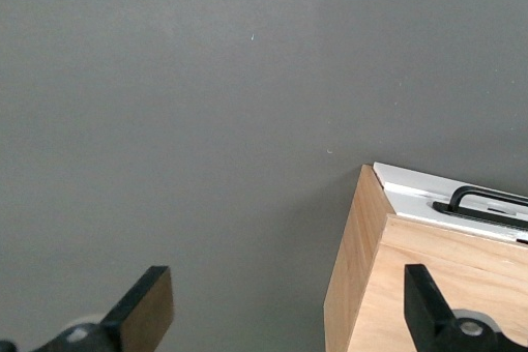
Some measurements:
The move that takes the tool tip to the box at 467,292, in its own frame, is eighteen centimetres right, thirteen centimetres down and twenty-six centimetres forward.
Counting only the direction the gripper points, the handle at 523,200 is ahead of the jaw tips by thirty-one centimetres.
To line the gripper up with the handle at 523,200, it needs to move twenty-six centimetres right.
